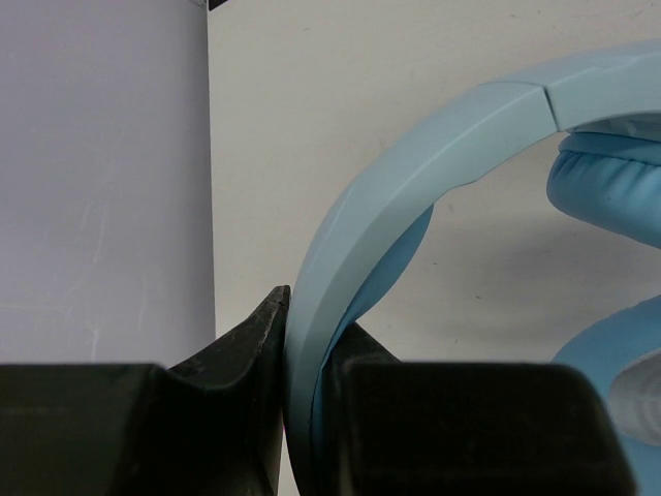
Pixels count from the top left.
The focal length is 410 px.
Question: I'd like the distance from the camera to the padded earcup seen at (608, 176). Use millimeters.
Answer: The range from the camera to the padded earcup seen at (608, 176) is 99 mm.

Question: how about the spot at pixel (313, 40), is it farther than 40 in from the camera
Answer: No

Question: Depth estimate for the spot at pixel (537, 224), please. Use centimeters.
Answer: The depth of the spot at pixel (537, 224) is 31.9 cm.

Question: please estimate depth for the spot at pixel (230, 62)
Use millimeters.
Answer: The distance between the lens and the spot at pixel (230, 62) is 535 mm.

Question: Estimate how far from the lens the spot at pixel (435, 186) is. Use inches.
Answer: Measured from the camera, the spot at pixel (435, 186) is 3.1 in away.

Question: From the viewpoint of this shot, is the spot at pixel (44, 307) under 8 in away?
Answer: No

